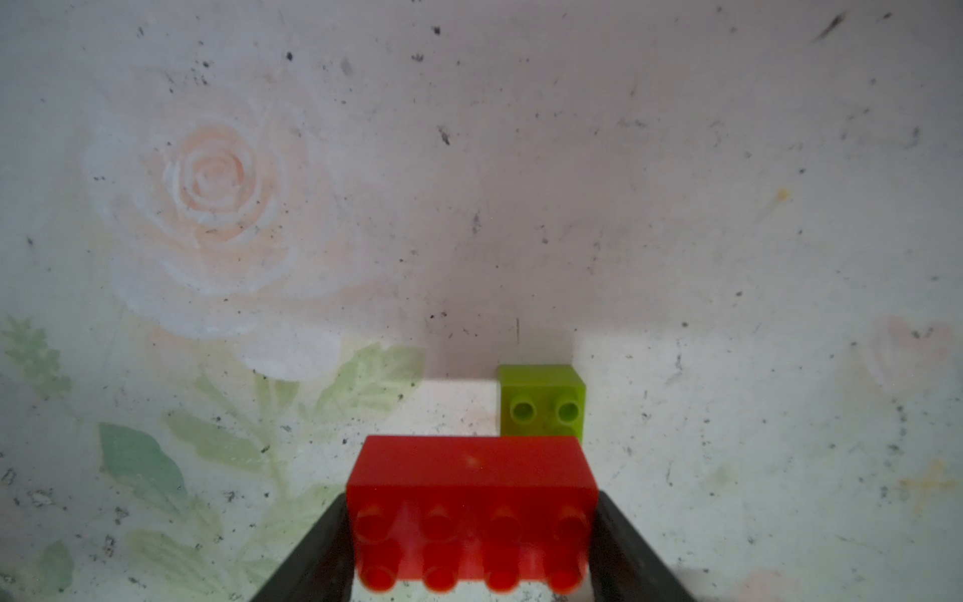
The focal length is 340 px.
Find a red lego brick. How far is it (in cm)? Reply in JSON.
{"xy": [459, 506], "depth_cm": 8.2}
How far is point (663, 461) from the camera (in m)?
0.153
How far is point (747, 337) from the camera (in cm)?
13.9
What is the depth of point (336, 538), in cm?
7.9
